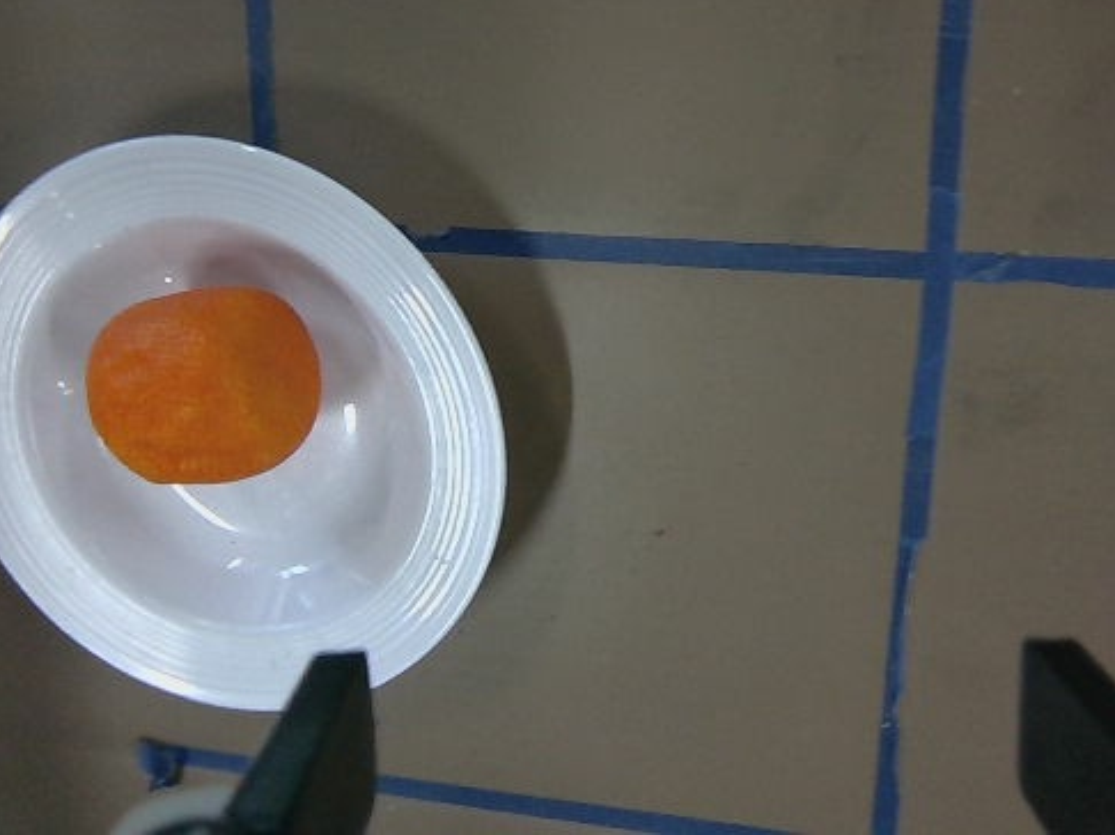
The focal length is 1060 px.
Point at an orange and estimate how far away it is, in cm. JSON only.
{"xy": [205, 375], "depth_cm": 34.6}
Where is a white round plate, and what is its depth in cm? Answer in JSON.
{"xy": [209, 588], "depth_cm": 42.8}
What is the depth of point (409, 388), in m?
0.39
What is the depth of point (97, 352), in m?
0.36
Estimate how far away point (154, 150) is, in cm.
37.0
